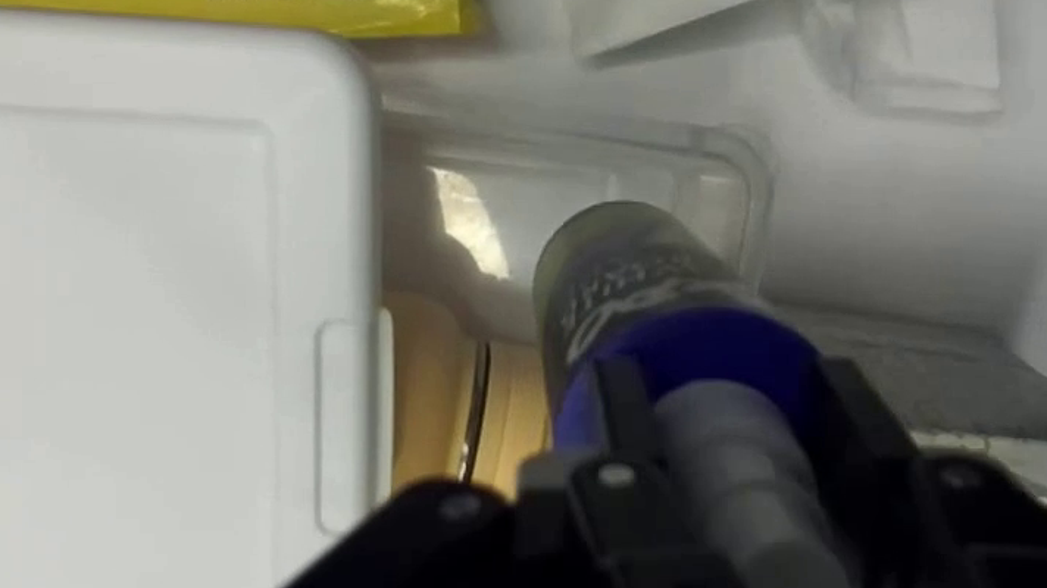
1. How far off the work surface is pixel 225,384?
It's 4.5 inches up.
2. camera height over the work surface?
It's 15.4 inches up.
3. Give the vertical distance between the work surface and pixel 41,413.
Its height is 4.4 inches.
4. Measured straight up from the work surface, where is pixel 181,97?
Its height is 4.6 inches.
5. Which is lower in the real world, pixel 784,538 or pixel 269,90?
It's pixel 269,90.
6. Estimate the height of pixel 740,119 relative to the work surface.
Its height is 0.0 inches.
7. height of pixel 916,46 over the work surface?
Its height is 1.0 inches.
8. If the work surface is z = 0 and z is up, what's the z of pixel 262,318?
It's 4.5 inches up.
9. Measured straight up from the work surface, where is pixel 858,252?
It's 0.0 inches up.
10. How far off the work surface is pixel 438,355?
It's 2.8 inches up.
